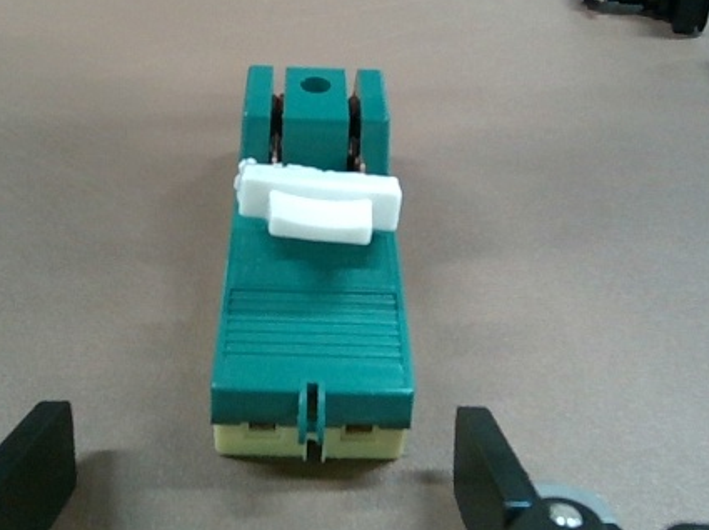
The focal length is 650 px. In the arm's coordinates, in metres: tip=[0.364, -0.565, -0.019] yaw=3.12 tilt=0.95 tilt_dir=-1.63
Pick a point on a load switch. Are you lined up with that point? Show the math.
Load switch: pixel (314, 292)
Where the gripper would land if it went straight down: (264, 443)
Gap right in the image ≈ 0.012 m
Gap up in the image ≈ 0.017 m
Image right, in the arm's axes = (cos(yaw), sin(yaw)) = (cos(3.12), sin(3.12)) = (-1.000, 0.022)
Image up, in the arm's axes = (-sin(yaw), cos(yaw)) = (-0.022, -1.000)
Move = gap right · image right + gap up · image up = 0.012 · (-1.000, 0.022) + 0.017 · (-0.022, -1.000) = (-0.012, -0.017) m
Goal = tip + move = (0.364, -0.565) + (-0.012, -0.017) = (0.352, -0.582) m
Length of the move = √((-0.012)² + (-0.017)²) = 0.021 m
Lined up (within 0.02 m)? 0.021 ≥ 0.02, so no
